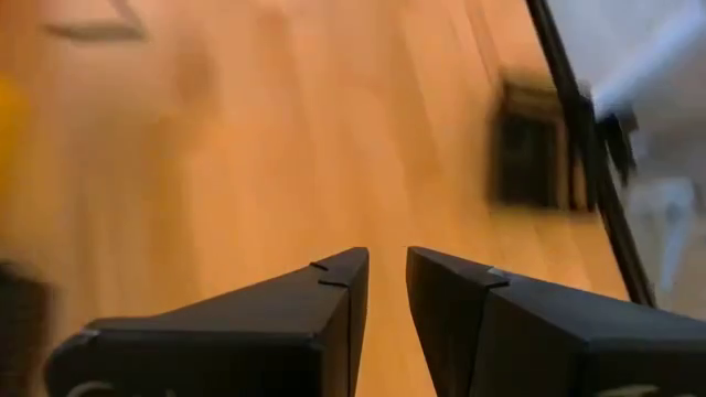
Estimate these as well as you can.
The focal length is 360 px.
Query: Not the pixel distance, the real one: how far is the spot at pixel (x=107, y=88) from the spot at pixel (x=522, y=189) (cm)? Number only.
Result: 50
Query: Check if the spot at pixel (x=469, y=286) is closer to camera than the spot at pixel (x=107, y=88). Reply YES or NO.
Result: YES.
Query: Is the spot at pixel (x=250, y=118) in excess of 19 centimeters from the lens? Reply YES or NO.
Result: YES.
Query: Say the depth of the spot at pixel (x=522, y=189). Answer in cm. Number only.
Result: 45
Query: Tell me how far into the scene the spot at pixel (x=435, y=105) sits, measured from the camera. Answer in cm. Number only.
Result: 46
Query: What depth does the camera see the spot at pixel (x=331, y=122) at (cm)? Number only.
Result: 43
